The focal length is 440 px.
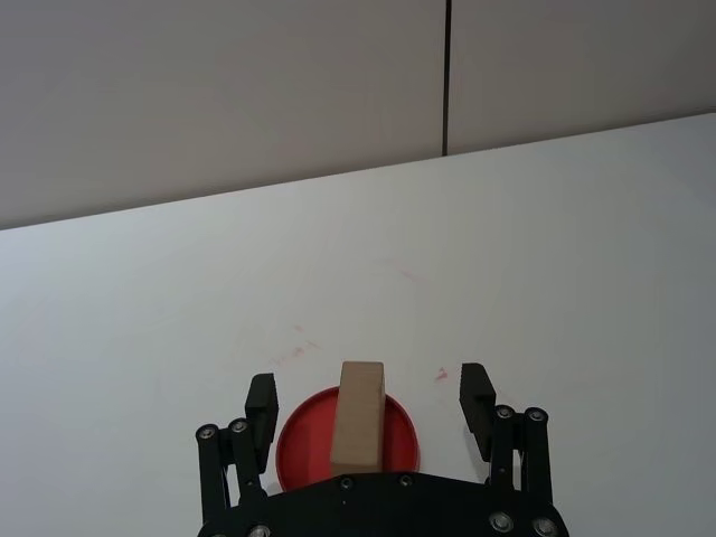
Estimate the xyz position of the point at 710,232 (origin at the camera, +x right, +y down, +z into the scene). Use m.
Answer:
(0.239, -0.025, 0.294)

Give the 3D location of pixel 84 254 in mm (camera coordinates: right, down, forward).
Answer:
(-212, -11, 342)

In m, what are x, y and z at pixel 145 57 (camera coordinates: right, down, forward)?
(-0.148, -0.149, 0.308)

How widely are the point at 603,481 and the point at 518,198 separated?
215mm

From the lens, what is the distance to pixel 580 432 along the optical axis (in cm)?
20.3

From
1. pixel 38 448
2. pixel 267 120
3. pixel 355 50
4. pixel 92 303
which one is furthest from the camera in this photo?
pixel 267 120

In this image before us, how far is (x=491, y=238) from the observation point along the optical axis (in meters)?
0.31

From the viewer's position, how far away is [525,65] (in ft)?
1.16

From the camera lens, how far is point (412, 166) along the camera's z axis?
0.39 m

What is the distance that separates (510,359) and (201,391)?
170 mm

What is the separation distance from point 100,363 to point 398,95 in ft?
0.95

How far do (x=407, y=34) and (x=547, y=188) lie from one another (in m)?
0.16

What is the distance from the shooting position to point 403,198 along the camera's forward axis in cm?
35.7

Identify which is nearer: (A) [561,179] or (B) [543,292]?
(B) [543,292]

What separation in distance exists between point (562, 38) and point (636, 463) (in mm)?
310

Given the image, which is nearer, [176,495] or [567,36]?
[176,495]

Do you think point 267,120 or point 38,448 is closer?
point 38,448

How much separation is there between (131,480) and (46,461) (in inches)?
1.98

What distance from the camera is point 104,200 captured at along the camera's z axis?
381 millimetres

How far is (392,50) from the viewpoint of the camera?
33.1cm

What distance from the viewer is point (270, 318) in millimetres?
278

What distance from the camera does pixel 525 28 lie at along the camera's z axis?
33.4 cm

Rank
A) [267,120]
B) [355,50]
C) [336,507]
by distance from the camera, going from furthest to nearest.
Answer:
[267,120], [355,50], [336,507]
